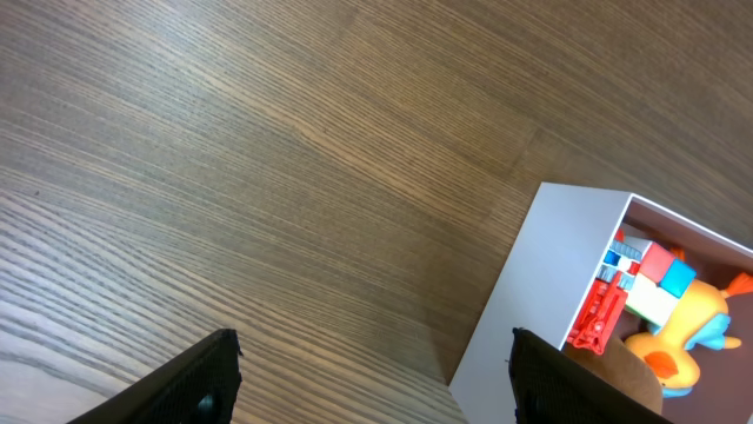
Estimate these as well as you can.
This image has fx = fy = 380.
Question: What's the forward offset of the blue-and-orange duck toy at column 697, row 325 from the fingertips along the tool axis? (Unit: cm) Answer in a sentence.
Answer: The gripper's remaining advance to be level with the blue-and-orange duck toy at column 697, row 325 is 15.9 cm.

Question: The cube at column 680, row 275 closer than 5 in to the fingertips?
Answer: no

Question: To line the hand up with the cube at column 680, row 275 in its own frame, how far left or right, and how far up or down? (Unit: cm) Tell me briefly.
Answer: Move 22.6 cm to the right and 9.3 cm down.

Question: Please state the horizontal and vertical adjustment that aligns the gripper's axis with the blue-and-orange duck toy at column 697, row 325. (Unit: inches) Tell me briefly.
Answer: Shift 10.0 in to the right and 5.5 in down.

